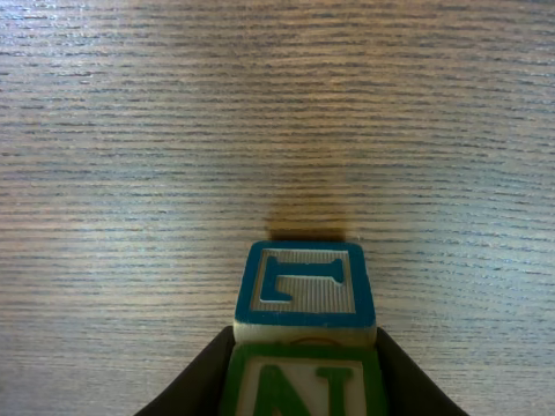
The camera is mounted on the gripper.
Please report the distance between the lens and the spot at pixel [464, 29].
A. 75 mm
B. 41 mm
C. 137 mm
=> A.
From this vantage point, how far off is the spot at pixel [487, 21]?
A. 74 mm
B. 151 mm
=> A.
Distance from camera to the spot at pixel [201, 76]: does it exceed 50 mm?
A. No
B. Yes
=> B.
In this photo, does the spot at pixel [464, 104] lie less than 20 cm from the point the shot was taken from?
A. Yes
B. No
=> A.
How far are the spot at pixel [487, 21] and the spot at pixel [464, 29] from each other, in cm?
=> 0.5 cm
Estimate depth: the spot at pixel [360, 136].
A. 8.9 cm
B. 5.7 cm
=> A.
